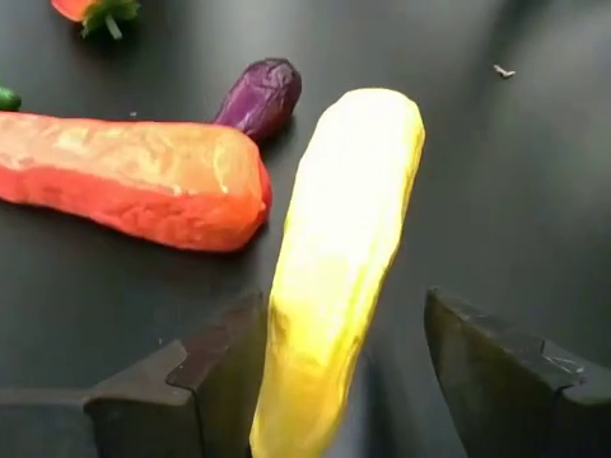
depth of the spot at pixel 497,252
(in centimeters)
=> It's roughly 15.4 centimeters from the lens.
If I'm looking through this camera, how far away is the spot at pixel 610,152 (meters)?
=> It's 0.190 meters away.
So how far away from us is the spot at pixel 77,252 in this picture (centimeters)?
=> The camera is 13.6 centimeters from the spot at pixel 77,252.
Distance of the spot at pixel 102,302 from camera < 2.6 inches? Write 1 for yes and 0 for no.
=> 0
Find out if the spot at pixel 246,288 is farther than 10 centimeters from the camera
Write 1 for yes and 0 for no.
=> 1
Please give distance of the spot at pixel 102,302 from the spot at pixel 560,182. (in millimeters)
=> It's about 186 millimeters.
